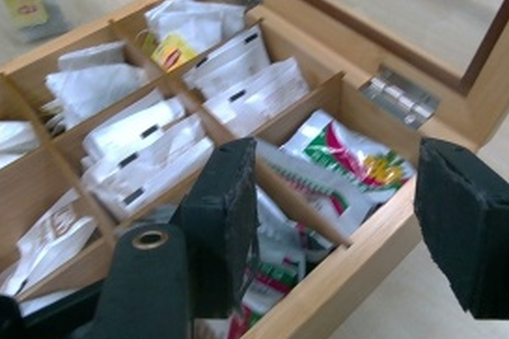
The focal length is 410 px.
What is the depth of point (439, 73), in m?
0.20
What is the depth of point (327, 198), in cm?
18.8
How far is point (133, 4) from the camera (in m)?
0.27
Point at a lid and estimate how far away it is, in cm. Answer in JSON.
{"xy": [465, 45], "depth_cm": 19.6}
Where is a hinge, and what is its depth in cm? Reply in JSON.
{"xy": [390, 90], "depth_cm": 21.3}
